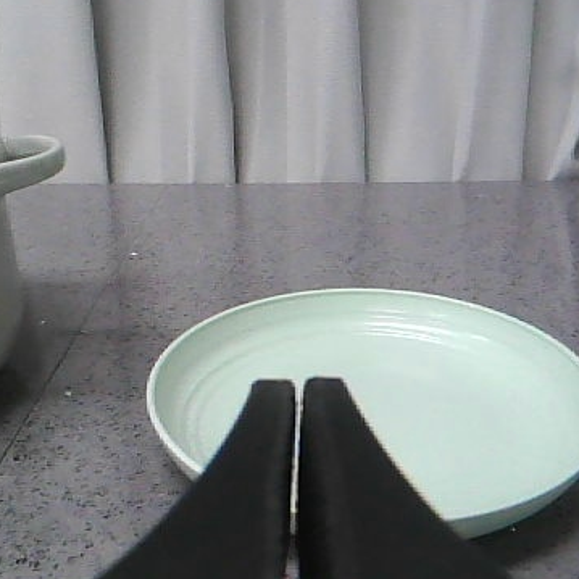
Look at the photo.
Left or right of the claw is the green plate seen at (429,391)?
right
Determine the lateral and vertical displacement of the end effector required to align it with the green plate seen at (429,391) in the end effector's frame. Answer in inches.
right: 2.6 inches / down: 5.4 inches
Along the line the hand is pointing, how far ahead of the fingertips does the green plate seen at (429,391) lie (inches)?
9.2 inches
